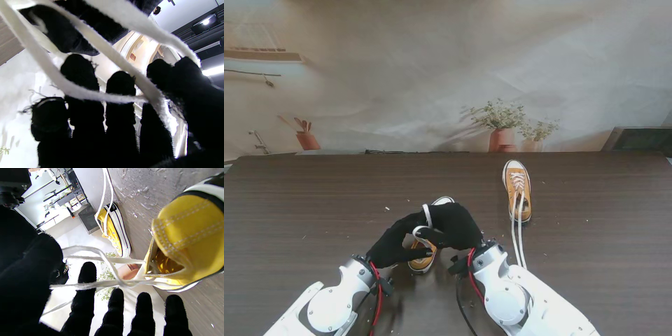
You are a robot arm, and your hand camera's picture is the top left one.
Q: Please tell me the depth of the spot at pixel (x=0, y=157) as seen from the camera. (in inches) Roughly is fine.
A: ~12 inches
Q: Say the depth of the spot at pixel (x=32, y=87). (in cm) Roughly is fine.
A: ~40 centimeters
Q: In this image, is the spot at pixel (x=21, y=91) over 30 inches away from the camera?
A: no
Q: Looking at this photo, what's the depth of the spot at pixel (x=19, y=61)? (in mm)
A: ~394 millimeters
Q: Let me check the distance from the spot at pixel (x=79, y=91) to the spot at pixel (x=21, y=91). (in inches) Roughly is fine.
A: ~16 inches
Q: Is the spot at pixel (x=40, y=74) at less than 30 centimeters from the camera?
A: no
